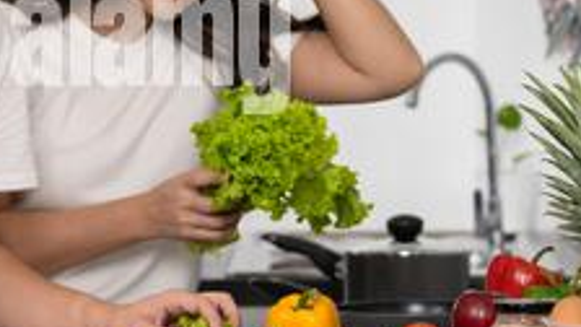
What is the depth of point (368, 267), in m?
3.580
